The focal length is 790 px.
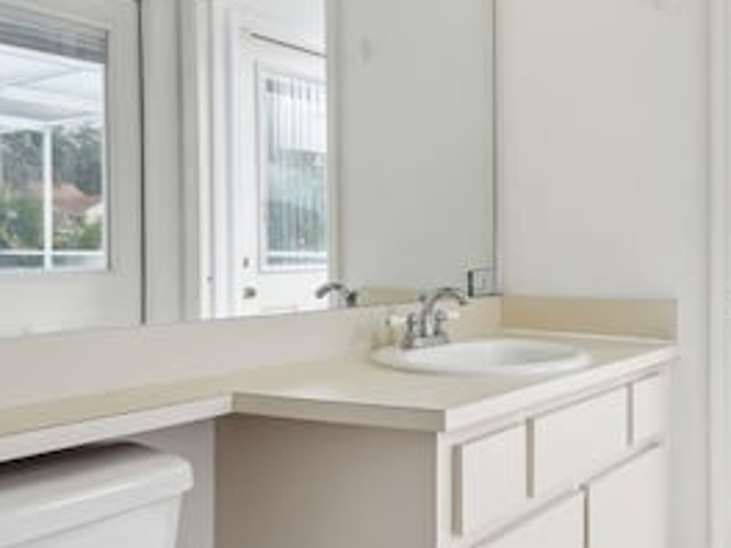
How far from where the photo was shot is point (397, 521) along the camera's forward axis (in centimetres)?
125

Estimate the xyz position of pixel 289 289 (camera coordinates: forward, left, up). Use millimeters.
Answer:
(1694, 146, -32)

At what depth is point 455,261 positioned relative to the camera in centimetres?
213

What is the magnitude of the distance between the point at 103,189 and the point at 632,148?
4.18ft

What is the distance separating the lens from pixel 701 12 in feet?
6.10

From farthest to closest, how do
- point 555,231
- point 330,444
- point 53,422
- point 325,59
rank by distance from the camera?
1. point 555,231
2. point 325,59
3. point 330,444
4. point 53,422

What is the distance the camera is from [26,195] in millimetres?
1335

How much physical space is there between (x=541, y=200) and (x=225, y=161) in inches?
37.5

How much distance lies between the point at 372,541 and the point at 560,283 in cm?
108

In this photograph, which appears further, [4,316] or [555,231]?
[555,231]

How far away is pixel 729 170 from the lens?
1.81 meters

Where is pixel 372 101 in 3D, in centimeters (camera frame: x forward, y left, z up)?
(191, -3, 41)

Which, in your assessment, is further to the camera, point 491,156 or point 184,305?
point 491,156

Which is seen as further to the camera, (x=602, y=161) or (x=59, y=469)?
(x=602, y=161)

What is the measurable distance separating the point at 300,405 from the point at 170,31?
709mm

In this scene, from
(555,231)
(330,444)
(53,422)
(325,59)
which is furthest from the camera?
(555,231)

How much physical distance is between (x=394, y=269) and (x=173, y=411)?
0.82 meters

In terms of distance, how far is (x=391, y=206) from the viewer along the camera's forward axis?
1952 mm

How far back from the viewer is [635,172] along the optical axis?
1989 millimetres

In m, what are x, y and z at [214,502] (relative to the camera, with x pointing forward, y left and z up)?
(1.58, 0.27, -0.43)

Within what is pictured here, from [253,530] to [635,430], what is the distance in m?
0.86

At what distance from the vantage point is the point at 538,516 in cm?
143

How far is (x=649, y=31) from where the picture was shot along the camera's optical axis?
6.41ft
